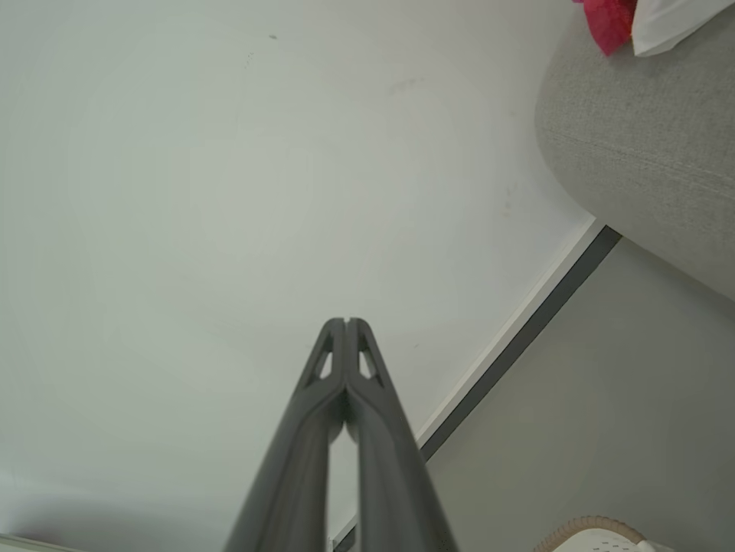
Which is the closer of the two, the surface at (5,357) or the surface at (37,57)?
the surface at (37,57)
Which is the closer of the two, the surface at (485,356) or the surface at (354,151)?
the surface at (354,151)
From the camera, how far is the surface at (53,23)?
412 millimeters
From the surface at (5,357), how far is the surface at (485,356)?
871 millimeters
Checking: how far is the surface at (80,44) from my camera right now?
426 millimeters
